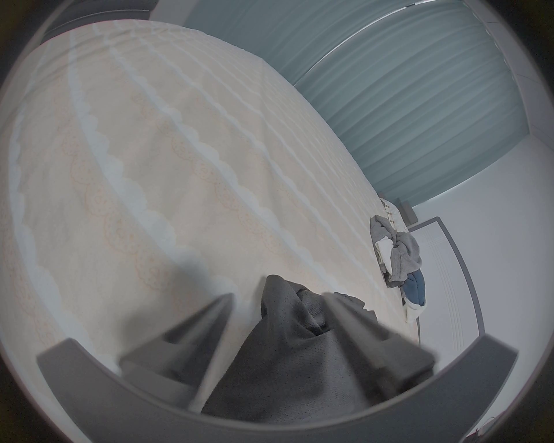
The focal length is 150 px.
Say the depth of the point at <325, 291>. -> 157 mm from the camera.
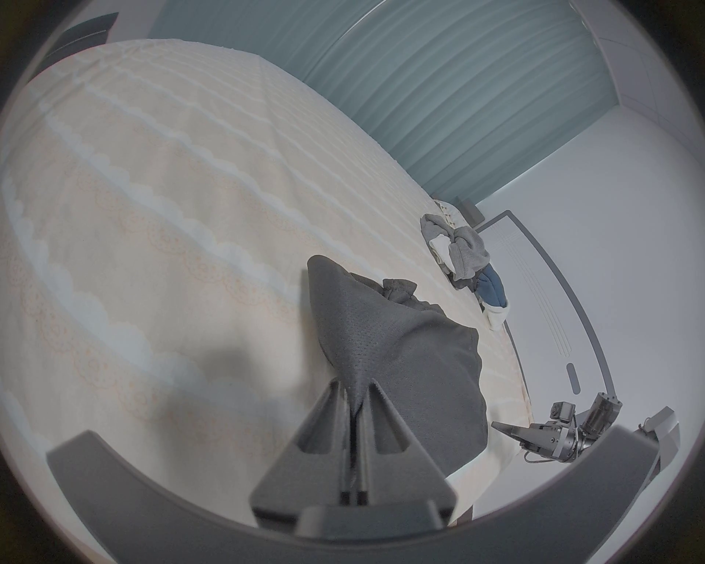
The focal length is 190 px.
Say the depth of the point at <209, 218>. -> 111 mm from the camera.
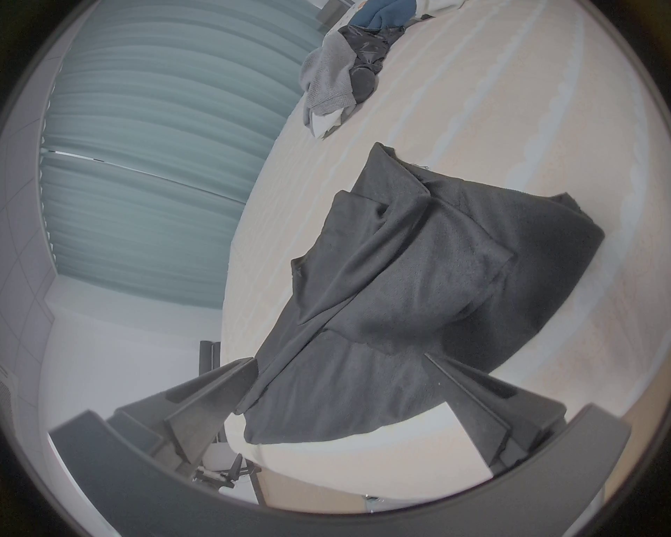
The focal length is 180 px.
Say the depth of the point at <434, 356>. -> 81 mm from the camera.
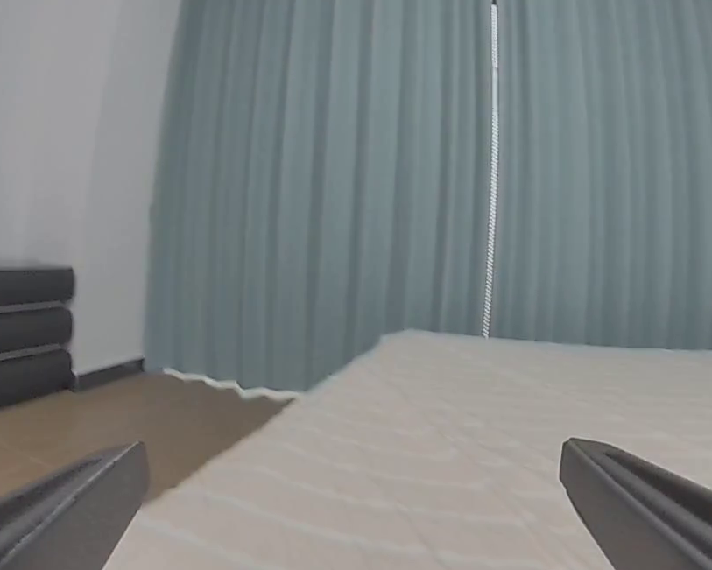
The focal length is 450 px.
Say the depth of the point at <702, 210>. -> 1617 mm from the camera.
